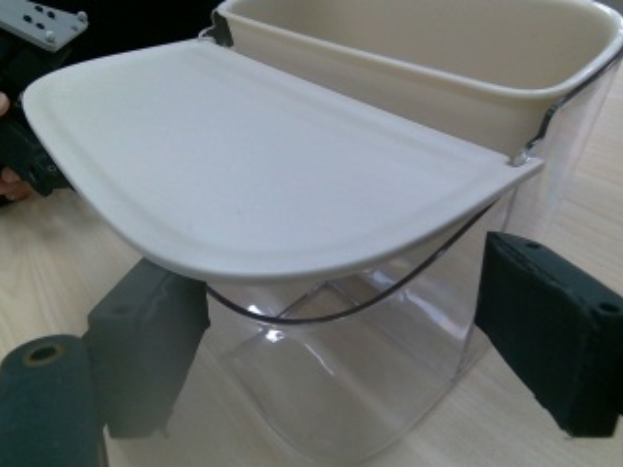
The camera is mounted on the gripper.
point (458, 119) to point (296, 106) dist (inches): 2
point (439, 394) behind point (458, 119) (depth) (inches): 3
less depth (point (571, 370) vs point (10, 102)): point (571, 370)
